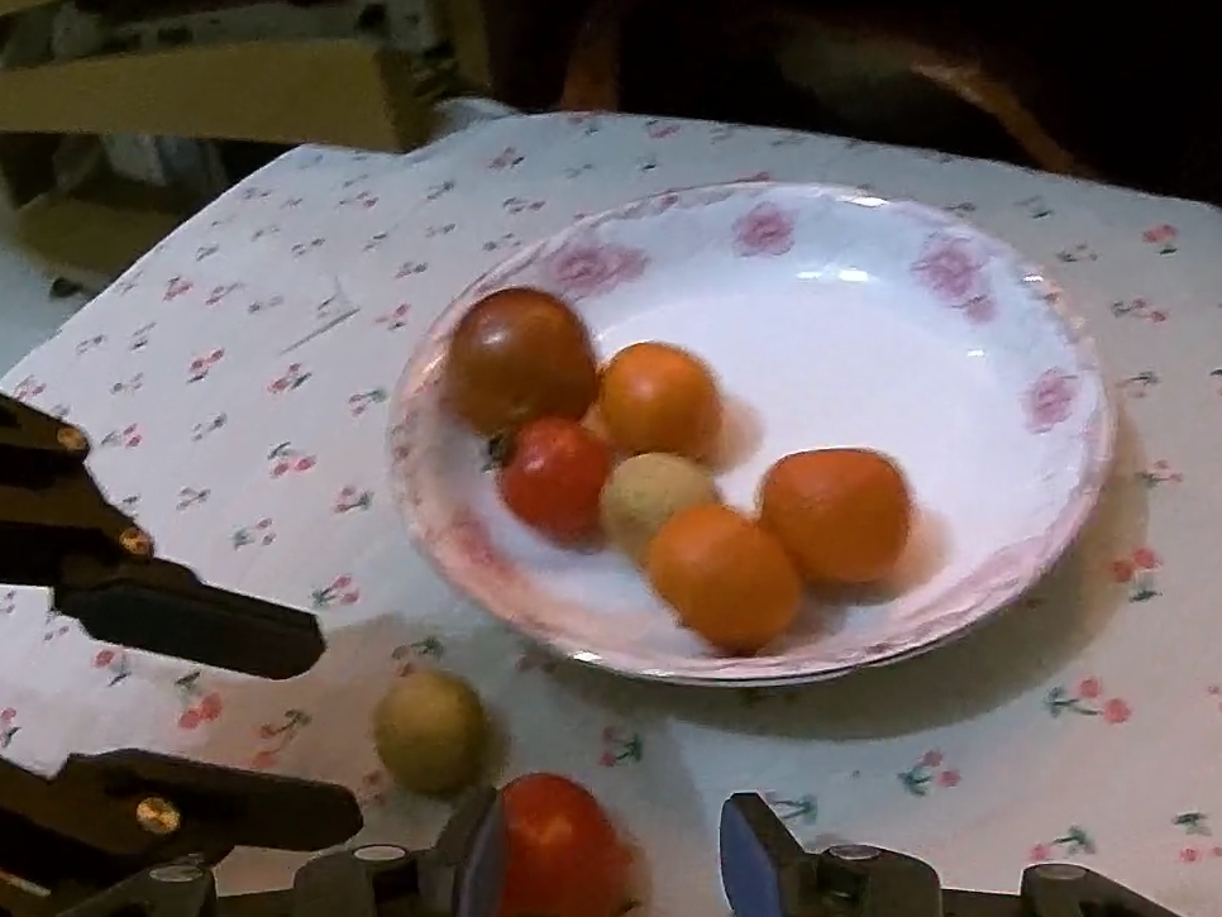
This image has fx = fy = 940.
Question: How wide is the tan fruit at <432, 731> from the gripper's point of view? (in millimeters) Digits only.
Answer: 25

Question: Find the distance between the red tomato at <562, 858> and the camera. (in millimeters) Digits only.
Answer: 168

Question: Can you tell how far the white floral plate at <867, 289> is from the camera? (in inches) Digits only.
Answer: 11

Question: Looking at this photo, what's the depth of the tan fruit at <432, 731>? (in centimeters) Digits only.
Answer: 20

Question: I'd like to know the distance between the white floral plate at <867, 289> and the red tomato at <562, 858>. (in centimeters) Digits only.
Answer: 20

